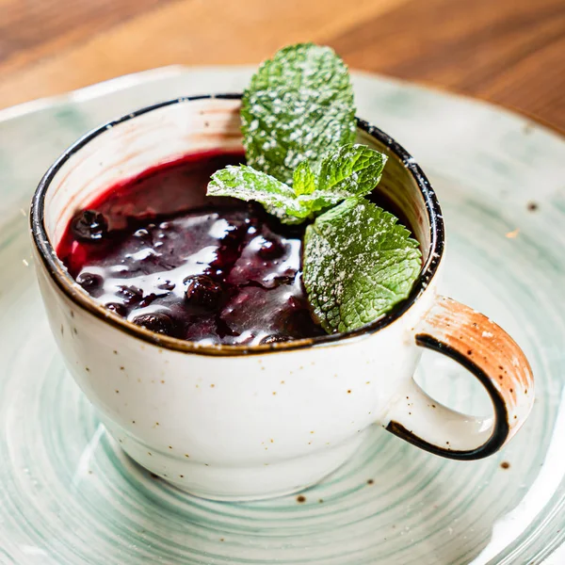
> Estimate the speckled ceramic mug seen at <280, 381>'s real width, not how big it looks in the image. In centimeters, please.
Something like 8.6cm.
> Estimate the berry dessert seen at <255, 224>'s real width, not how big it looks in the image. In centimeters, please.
Something like 7.7cm.
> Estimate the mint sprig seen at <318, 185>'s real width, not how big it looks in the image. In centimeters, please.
Something like 4.2cm.
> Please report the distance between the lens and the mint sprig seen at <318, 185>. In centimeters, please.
I'd estimate 29.4cm.
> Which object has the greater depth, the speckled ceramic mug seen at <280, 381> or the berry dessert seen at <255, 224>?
It would be the berry dessert.
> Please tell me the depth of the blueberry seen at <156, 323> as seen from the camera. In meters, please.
About 0.268m.
